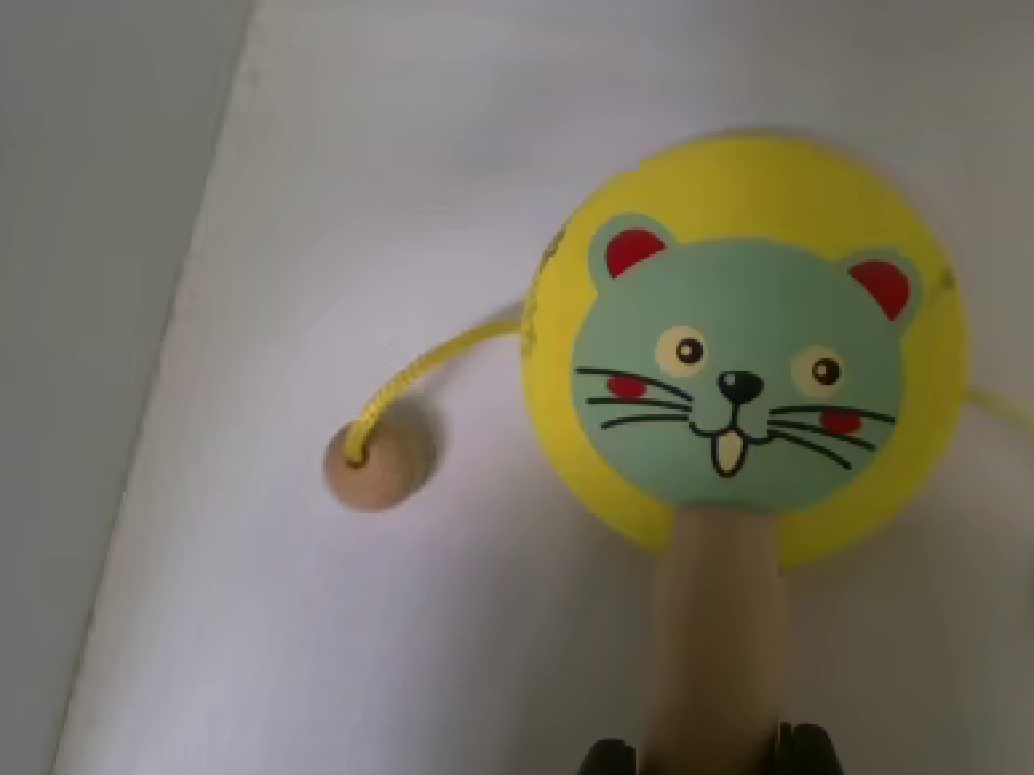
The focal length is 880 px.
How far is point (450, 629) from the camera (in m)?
0.108
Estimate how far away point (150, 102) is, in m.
0.110
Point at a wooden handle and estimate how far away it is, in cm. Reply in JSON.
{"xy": [720, 658], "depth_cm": 9.0}
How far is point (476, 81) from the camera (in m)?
0.118
